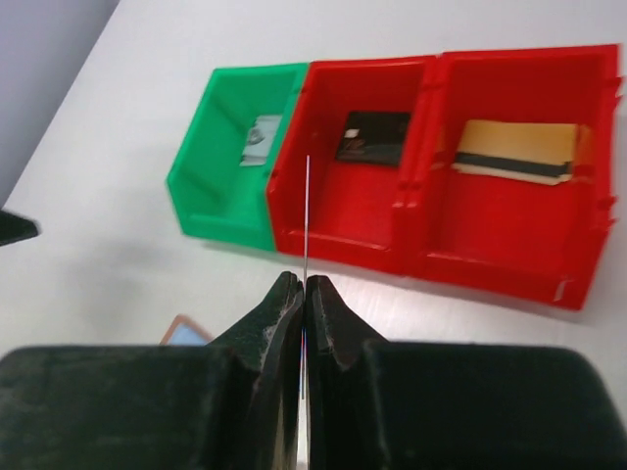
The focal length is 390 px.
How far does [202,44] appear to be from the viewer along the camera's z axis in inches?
23.03

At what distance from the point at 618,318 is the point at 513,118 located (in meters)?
0.179

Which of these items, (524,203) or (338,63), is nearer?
(524,203)

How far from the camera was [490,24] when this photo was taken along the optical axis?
39.7 centimetres

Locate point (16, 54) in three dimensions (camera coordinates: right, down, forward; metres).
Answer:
(-0.516, -0.311, 0.667)

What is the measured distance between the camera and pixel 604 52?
0.855 ft

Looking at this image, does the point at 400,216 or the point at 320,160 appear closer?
the point at 400,216

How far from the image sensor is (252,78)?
1.315 feet

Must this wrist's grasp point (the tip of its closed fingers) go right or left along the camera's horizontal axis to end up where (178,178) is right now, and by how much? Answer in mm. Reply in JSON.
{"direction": "left", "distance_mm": 130}

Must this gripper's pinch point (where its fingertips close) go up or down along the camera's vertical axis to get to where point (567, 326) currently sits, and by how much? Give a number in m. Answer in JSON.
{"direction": "down", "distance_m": 0.050}

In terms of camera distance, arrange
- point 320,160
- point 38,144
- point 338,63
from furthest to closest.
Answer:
point 38,144 > point 320,160 > point 338,63

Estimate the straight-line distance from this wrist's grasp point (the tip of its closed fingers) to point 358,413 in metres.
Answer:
0.117

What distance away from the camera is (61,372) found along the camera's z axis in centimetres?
3.2

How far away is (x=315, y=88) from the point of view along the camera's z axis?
0.358 meters

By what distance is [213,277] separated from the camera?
0.413m

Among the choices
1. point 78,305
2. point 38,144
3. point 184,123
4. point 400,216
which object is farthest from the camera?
point 38,144

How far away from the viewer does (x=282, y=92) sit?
408 millimetres

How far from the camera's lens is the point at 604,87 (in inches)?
10.07

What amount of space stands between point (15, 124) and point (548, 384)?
2.877 ft

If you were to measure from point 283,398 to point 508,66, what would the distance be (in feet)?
1.051

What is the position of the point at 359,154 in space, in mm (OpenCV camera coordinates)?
(48, -78, 384)

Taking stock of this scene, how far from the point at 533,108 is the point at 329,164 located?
189 millimetres

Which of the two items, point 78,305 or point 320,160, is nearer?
point 320,160

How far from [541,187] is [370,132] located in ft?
0.528

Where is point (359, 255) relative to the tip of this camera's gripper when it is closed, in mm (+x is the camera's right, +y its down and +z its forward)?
(42, 0, 170)

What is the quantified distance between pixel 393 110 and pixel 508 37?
14.0cm

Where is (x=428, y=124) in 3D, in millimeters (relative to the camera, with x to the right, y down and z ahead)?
(90, -82, 293)
